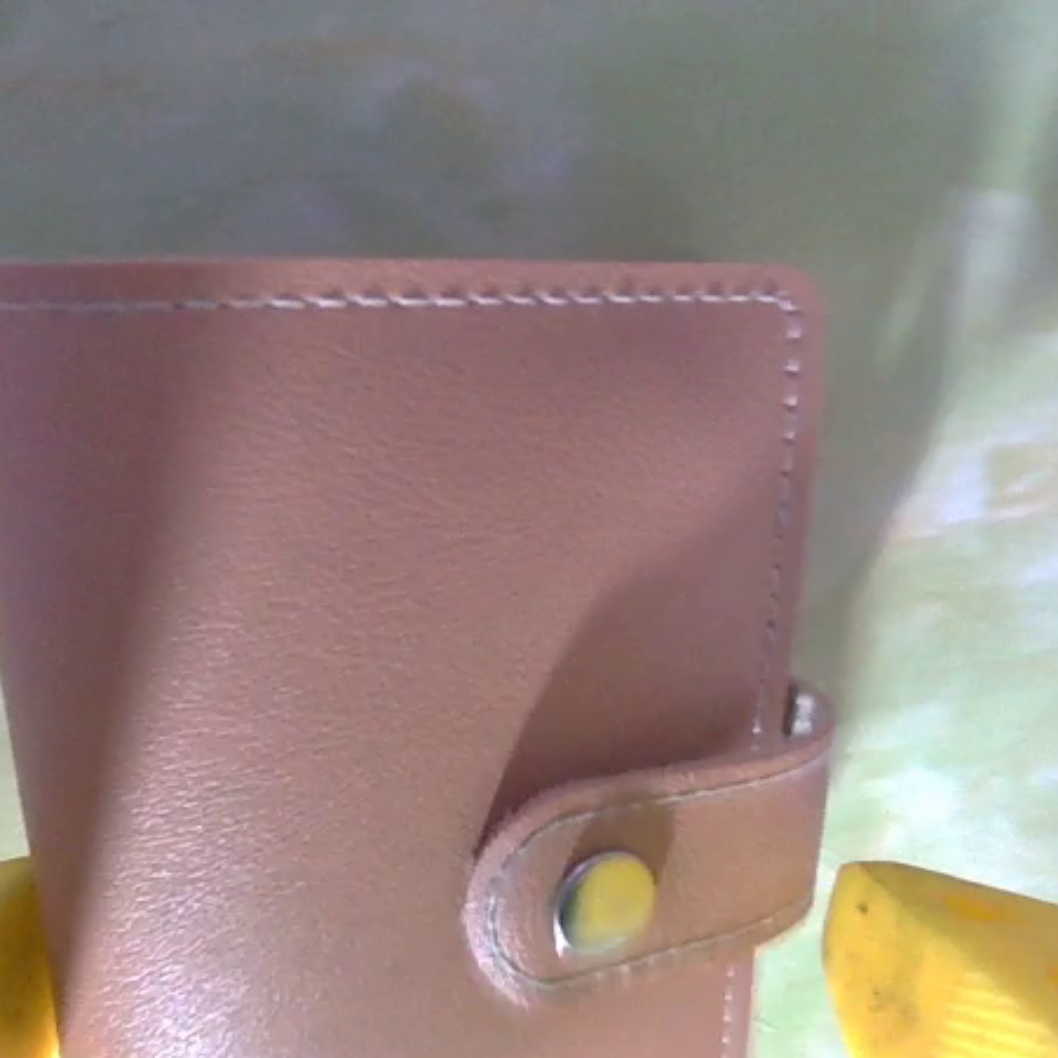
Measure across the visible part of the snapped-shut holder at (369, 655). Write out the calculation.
Actual span ~ 7.3 cm
Edges: (5, 693), (815, 693)
Span in the image = 815 - 5 = 810 px
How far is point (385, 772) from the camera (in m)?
0.074
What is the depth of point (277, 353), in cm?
6.4
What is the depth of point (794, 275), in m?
0.076
